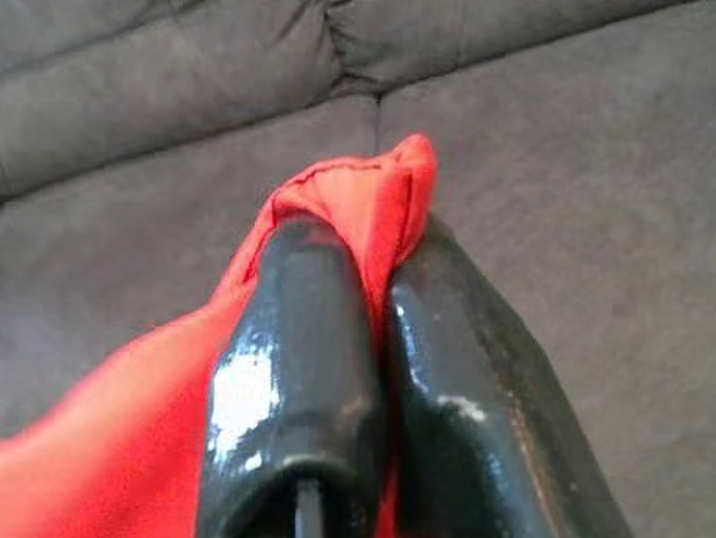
pixel [202, 122] observed depth: 60 cm
pixel [225, 190] depth (from camera): 53 cm
depth at pixel [640, 82]: 45 cm
range pixel [508, 91] to pixel [483, 169]: 9 cm
pixel [225, 190] → pixel [640, 82] length: 32 cm
pixel [88, 64] distance from lens: 58 cm
pixel [483, 169] distance to camera: 44 cm
pixel [508, 91] camera depth: 49 cm
